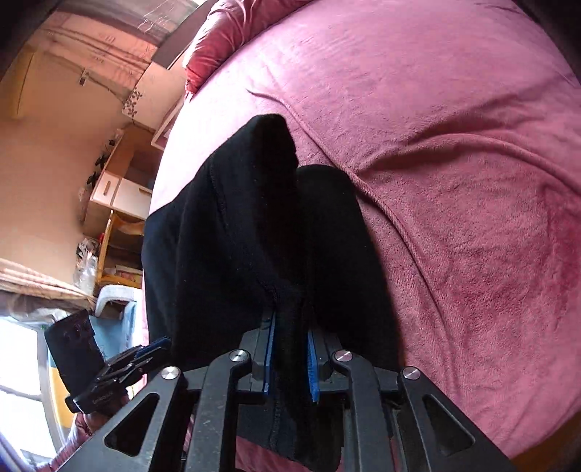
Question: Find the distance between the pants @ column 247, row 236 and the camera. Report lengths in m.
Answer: Somewhere near 0.110 m.

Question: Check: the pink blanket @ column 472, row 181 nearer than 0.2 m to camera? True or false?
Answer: True.

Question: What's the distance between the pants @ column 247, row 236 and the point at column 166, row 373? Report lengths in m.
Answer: They're about 0.073 m apart.

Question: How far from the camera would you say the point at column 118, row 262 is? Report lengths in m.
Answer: I'd estimate 1.308 m.

